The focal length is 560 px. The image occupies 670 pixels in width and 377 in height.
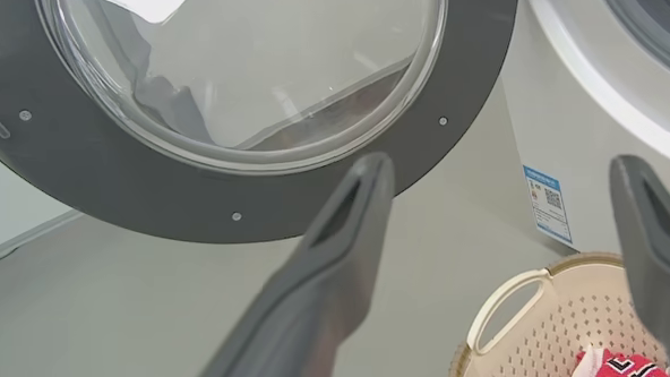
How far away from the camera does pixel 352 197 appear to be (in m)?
0.10

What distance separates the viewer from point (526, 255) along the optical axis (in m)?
0.82

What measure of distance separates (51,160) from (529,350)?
46.1 cm

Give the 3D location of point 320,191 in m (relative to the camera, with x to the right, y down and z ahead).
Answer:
(-0.013, 0.003, 0.548)

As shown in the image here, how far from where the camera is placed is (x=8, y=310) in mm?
1264

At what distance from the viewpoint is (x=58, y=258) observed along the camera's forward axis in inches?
54.49

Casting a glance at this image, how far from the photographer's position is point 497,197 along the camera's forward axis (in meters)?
0.98

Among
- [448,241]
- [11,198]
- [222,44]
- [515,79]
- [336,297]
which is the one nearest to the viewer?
[336,297]

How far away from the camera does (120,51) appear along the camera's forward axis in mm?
449

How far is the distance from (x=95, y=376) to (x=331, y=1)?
76.7cm

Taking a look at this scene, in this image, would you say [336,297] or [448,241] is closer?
[336,297]

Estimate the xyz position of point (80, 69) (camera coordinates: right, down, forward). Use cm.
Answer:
(-17.9, -8.7, 45.2)

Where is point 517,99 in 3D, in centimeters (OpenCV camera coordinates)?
(22.1, -11.1, 65.7)

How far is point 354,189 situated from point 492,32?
48.1 centimetres

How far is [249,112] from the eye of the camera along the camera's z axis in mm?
493

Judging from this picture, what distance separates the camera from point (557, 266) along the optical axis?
0.55 m

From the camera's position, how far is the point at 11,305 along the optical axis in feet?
4.21

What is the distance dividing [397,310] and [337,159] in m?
0.38

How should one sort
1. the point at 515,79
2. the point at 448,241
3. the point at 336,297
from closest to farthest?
1. the point at 336,297
2. the point at 515,79
3. the point at 448,241

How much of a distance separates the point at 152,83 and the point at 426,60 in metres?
0.23

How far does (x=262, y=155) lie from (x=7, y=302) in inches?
39.80

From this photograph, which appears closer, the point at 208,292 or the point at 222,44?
the point at 222,44

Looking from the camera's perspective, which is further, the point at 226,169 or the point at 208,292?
the point at 208,292
